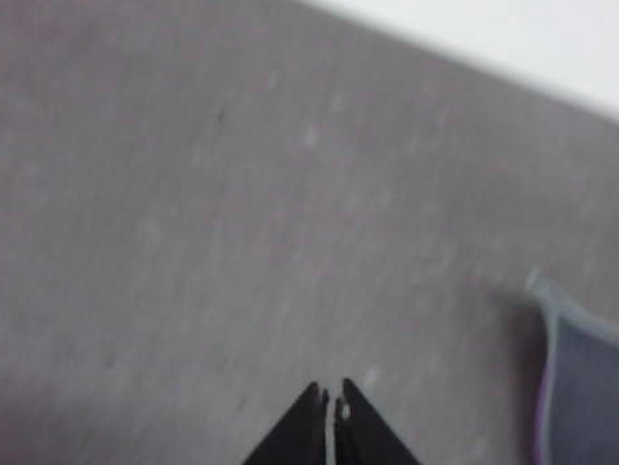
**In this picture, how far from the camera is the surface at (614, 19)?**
0.707 m or so.

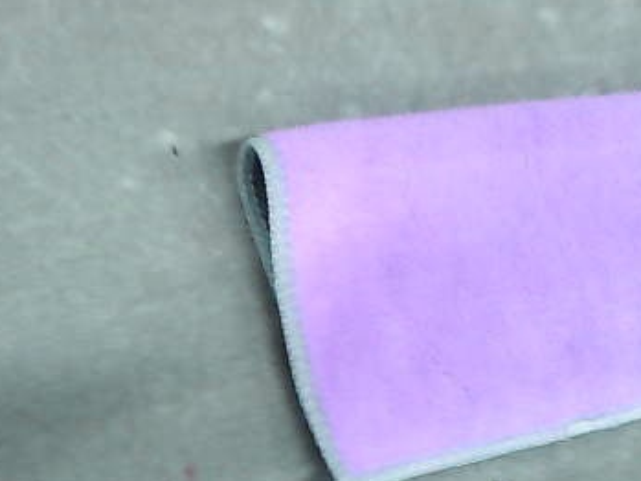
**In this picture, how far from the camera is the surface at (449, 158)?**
0.320 m or so.

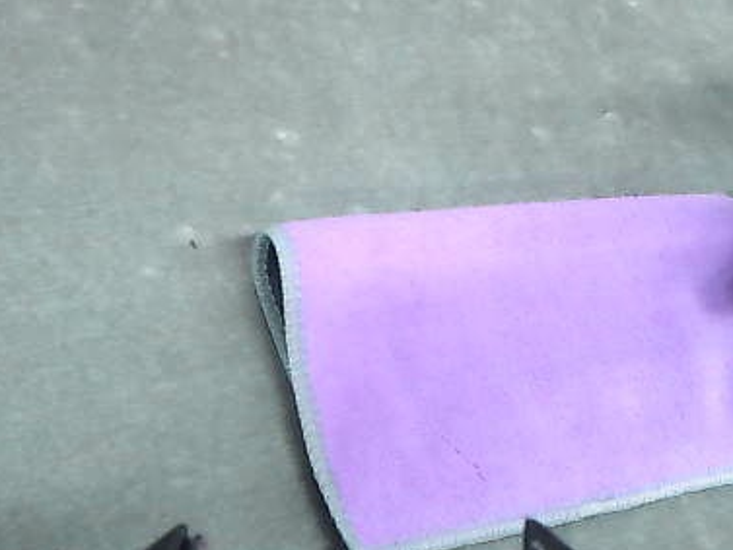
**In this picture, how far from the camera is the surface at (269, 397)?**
0.309 m or so.

